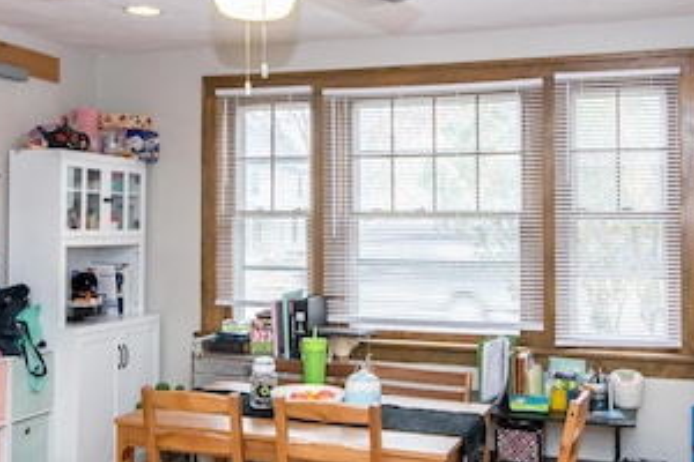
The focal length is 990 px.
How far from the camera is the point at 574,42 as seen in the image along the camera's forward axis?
5.39m

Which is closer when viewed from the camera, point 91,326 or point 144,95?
point 91,326

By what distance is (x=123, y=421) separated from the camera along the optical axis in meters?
3.44

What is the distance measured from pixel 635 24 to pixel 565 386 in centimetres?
186

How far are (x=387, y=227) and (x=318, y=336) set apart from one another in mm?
757

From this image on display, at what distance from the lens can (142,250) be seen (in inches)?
230

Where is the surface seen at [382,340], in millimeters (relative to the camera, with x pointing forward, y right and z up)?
(5527, 191, -608)

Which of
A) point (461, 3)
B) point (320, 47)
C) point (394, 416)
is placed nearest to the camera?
point (394, 416)

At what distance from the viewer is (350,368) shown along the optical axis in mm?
4650

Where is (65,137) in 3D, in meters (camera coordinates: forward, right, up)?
(5.14, -1.49, 0.50)

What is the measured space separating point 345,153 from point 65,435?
221 cm

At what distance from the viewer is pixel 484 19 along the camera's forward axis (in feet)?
17.0

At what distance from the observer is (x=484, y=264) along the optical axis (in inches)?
218

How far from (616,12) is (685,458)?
223 centimetres

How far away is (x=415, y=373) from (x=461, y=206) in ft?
4.74

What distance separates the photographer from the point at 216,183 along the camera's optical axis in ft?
19.3

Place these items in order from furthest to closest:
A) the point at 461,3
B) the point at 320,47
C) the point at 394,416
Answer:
1. the point at 320,47
2. the point at 461,3
3. the point at 394,416

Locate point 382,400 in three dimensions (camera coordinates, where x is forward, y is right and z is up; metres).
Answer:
(3.98, 0.14, -0.68)

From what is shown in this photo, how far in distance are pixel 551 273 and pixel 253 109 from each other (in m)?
1.93

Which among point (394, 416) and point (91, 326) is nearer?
point (394, 416)

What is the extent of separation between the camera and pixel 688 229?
17.2ft

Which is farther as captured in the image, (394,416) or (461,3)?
(461,3)

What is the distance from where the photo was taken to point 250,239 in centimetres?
589
